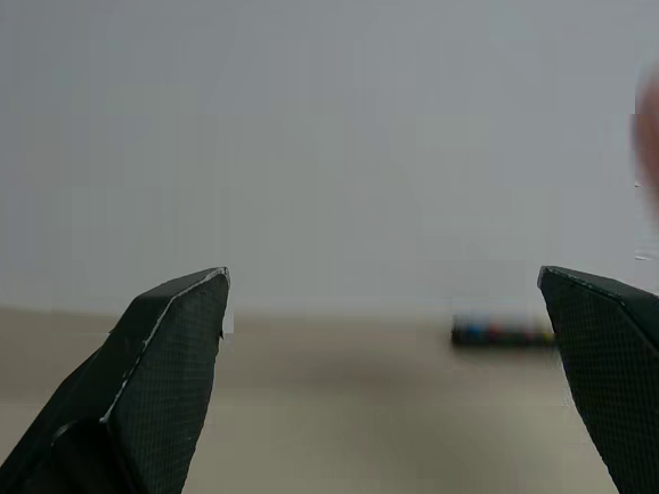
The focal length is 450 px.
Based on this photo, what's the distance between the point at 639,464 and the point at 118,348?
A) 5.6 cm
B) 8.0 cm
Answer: B
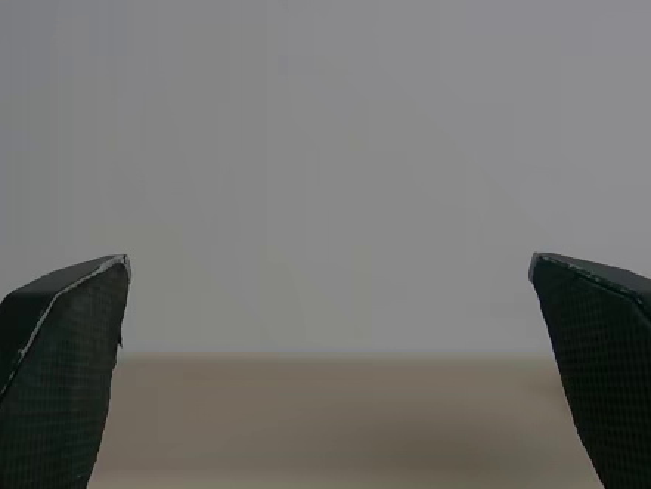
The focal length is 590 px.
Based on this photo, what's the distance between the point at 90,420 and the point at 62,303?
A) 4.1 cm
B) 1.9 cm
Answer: B
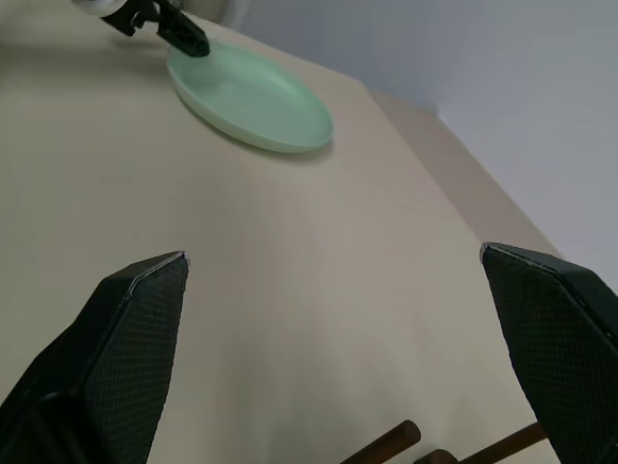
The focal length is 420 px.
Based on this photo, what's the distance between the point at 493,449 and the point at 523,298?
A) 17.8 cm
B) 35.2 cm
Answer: A
